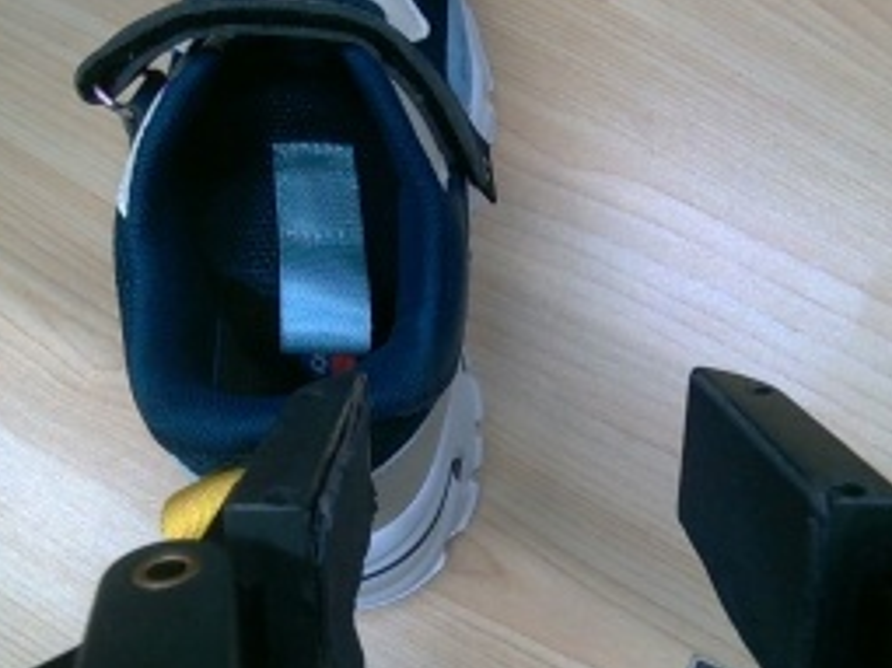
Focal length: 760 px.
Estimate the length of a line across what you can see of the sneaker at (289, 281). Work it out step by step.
Physical span ~ 7.1 cm
Endpoints: (120, 281), (466, 281)
Span in pixels = 466 - 120 = 346 px
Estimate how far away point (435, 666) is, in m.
0.215
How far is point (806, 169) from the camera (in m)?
0.247
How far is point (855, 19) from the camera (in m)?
0.258
